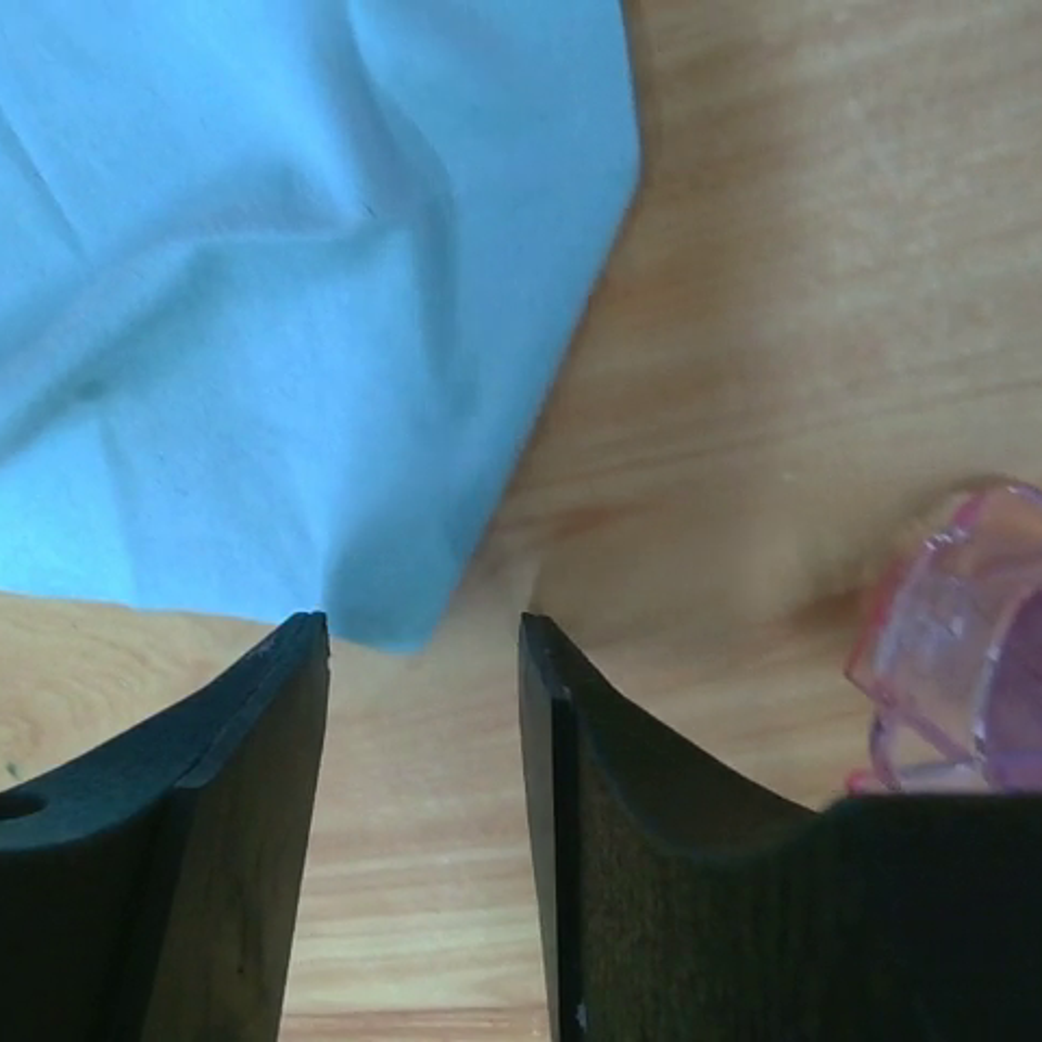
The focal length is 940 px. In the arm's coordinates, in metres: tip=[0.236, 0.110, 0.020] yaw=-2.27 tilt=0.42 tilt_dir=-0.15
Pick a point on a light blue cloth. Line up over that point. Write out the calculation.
Light blue cloth: at (181, 239)
Spot straight below the gripper: (428, 620)
Error right in the picture ~ -0.034 m
Error up in the picture ~ 0.060 m
Picture right, in the arm's axes = (cos(yaw), sin(yaw)) = (cos(-2.27), sin(-2.27)) = (-0.644, -0.765)
Picture up, in the arm's axes = (-sin(yaw), cos(yaw)) = (0.765, -0.644)
Move = error right * picture right + error up * picture up = -0.034 * (-0.644, -0.765) + 0.060 * (0.765, -0.644) = (0.068, -0.013) m
New position = tip + move = (0.236, 0.110) + (0.068, -0.013) = (0.304, 0.097) m
Distance to move = sqrt(0.068**2 + (-0.013)**2) = 0.069 m
Already lined up (within 0.02 m)? 0.069 >= 0.02, so no
